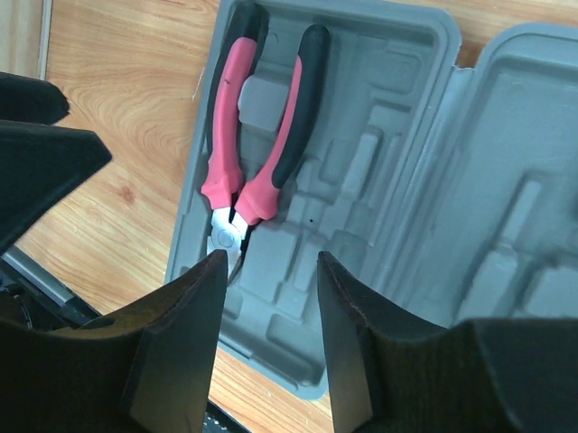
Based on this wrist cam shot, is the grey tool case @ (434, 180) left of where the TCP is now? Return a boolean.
false
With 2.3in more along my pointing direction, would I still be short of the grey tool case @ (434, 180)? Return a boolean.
false
